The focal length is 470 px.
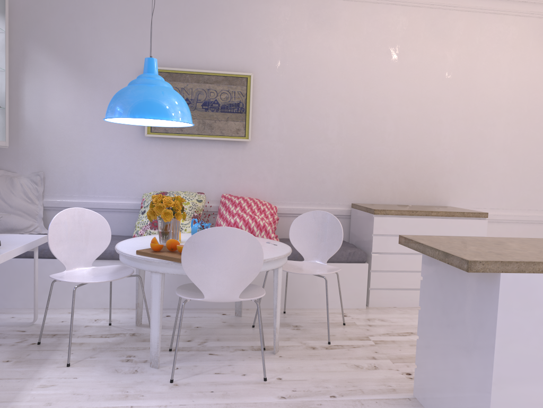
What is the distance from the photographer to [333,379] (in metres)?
2.61

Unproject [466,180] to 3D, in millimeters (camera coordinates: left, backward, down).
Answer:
(-1997, -4807, -241)

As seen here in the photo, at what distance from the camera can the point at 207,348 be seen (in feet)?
9.79

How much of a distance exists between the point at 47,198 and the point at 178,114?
211 cm

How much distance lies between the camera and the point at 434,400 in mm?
2237

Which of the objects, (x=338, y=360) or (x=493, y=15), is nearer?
(x=338, y=360)

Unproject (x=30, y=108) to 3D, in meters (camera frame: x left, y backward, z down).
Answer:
(2.16, -4.22, -0.86)

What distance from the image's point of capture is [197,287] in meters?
2.50

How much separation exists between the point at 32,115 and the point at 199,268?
274cm

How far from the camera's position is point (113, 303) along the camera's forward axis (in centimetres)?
372

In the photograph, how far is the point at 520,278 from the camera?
5.82 feet

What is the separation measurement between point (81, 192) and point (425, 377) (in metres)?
3.35

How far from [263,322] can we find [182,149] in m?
1.83

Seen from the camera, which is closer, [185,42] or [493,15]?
[185,42]

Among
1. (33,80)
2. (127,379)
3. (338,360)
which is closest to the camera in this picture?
(127,379)

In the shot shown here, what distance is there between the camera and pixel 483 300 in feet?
6.12

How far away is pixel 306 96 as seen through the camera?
4529 mm

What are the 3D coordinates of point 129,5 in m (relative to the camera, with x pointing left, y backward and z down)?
(1.28, -4.25, -1.80)

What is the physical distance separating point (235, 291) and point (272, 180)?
7.11ft

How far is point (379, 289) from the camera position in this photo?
4.06 meters

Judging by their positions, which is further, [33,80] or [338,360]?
[33,80]

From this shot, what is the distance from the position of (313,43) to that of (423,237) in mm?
2768

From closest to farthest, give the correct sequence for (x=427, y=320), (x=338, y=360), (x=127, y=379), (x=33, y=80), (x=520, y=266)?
(x=520, y=266)
(x=427, y=320)
(x=127, y=379)
(x=338, y=360)
(x=33, y=80)
